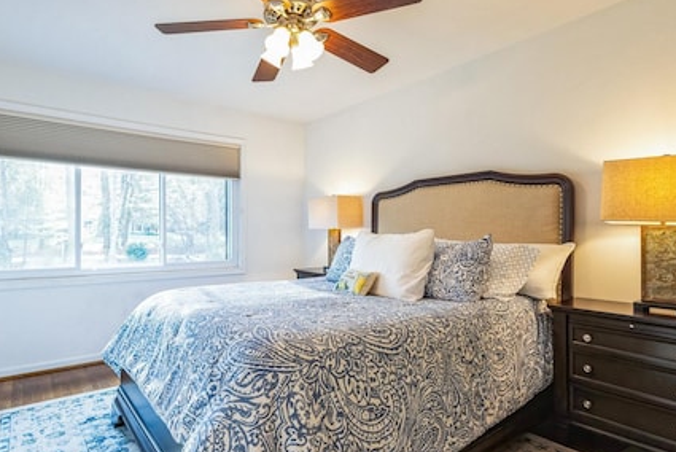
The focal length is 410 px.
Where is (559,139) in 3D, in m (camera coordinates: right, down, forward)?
(1.45, -0.57, 2.76)

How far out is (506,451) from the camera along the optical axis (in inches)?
88.5

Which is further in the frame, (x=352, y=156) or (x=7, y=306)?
(x=352, y=156)

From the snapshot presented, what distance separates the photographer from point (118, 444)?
2.24m

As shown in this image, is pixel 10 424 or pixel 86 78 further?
pixel 86 78

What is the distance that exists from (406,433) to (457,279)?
1.00 m

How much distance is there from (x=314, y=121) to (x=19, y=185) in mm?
2931

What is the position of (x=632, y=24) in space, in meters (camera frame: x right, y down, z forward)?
(1.69, -1.16, 2.43)

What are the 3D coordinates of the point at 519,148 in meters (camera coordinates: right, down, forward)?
(1.28, -0.55, 2.95)

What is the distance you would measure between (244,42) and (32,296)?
2.65 m

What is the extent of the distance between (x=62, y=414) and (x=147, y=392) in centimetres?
127

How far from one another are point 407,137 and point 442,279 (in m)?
1.74

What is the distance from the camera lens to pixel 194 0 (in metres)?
2.31

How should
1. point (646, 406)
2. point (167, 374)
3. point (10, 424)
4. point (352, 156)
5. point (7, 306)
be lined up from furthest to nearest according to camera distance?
point (352, 156), point (7, 306), point (10, 424), point (646, 406), point (167, 374)

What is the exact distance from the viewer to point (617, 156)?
98.0 inches

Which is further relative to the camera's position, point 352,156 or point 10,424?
point 352,156

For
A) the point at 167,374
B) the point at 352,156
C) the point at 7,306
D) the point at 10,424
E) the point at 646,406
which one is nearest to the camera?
the point at 167,374

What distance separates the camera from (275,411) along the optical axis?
4.16ft

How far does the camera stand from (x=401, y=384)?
1.61 metres

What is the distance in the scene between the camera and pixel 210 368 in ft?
4.76

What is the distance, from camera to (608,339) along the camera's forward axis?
84.3 inches

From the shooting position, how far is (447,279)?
7.84 feet

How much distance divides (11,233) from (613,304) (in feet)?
14.1
